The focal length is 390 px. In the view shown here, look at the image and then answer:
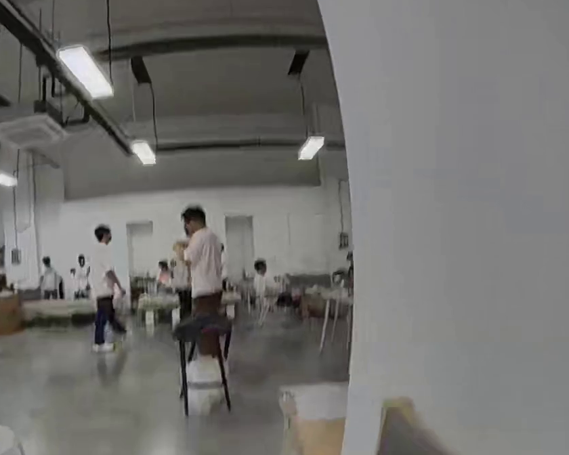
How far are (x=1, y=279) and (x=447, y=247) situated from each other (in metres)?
8.813

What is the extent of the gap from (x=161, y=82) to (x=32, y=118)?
4117mm

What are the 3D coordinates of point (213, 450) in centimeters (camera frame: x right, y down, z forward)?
(-38.1, 135.0, 205.3)

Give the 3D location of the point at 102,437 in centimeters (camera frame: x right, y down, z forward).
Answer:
(-117.8, 139.4, 209.1)

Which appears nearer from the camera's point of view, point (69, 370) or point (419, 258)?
point (419, 258)

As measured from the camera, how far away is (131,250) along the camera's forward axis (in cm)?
755.8

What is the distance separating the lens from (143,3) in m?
5.456

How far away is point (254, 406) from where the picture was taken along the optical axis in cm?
285.9

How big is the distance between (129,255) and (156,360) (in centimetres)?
377.5

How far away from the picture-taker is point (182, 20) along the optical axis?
234.44 inches

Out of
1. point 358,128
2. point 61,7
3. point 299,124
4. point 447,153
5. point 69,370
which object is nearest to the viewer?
point 447,153

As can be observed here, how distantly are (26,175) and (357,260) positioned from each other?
8700mm

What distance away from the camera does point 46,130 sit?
495.5 cm

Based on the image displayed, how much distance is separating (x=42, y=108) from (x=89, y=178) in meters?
3.298

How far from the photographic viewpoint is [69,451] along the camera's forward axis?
1842 millimetres

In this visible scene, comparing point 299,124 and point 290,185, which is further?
point 299,124

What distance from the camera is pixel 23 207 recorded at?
7249 mm

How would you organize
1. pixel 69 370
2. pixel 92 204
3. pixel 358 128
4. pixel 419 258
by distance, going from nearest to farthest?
pixel 419 258 → pixel 358 128 → pixel 69 370 → pixel 92 204

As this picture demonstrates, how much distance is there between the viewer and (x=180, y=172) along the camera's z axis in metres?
8.135

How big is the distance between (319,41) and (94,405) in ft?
15.478

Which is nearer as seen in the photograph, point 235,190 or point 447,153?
point 447,153

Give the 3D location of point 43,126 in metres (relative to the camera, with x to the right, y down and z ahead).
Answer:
(-3.295, -1.695, 4.827)

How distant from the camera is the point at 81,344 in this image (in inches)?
198.63
